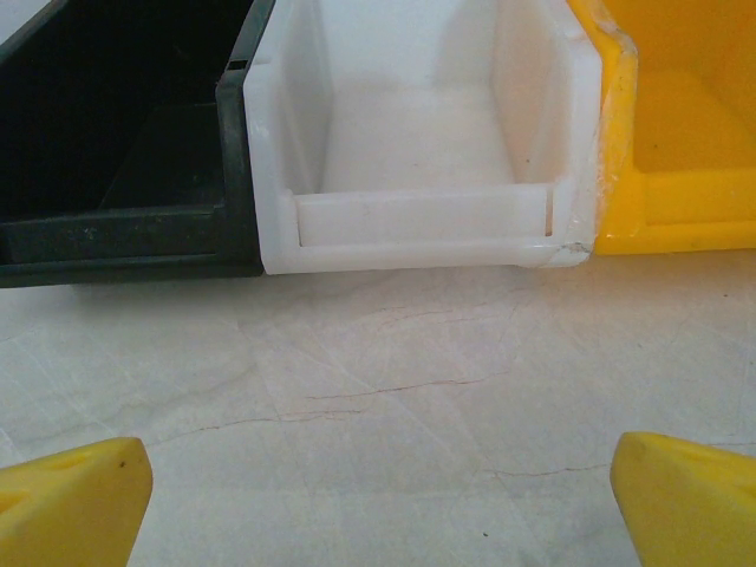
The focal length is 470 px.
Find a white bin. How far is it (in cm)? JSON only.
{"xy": [423, 130], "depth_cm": 27.1}
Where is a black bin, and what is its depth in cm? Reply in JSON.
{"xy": [126, 176], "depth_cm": 26.1}
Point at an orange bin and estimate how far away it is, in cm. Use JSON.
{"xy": [678, 136], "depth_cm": 24.5}
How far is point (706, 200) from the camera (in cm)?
15.8
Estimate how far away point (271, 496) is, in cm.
15.1
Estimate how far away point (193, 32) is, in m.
0.281
